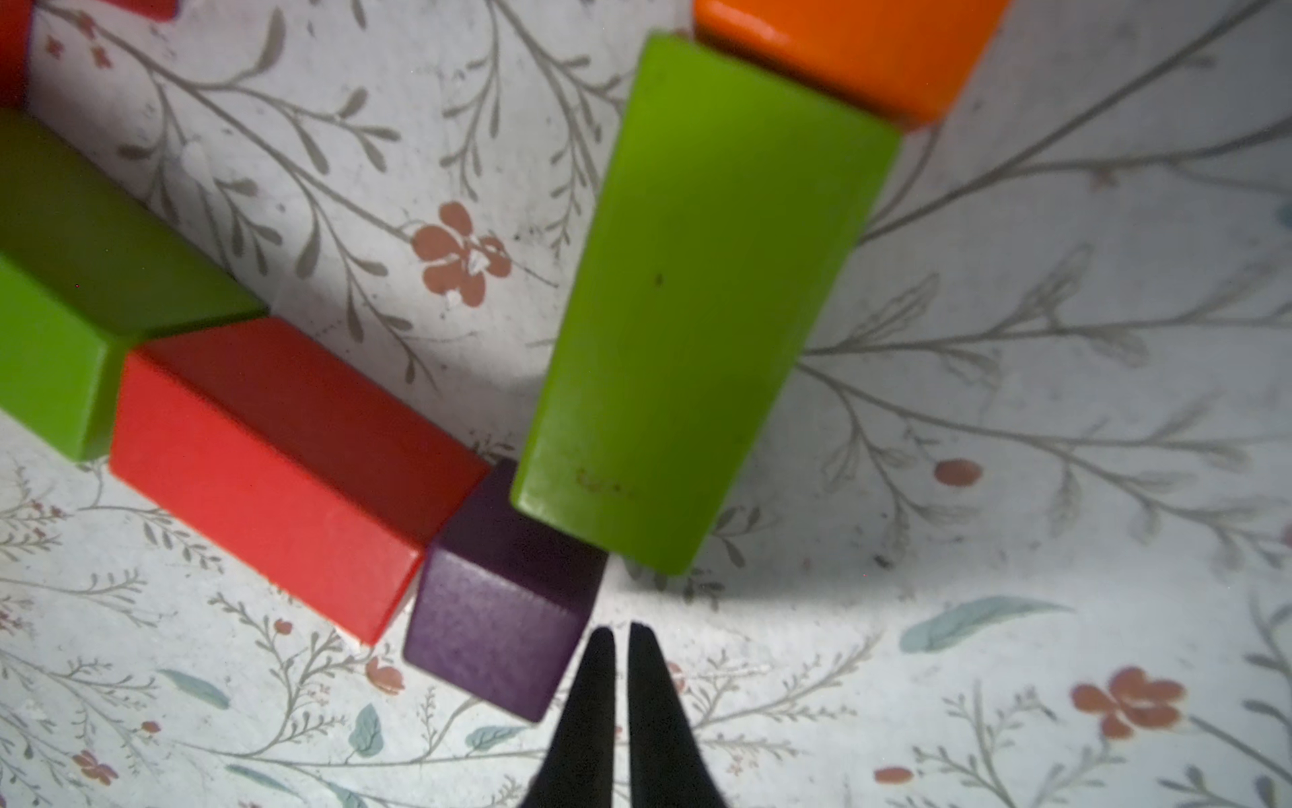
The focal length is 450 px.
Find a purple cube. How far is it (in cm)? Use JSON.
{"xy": [490, 628], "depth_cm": 7.8}
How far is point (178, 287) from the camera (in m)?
0.087
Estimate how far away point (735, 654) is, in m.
0.108
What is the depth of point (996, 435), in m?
0.083
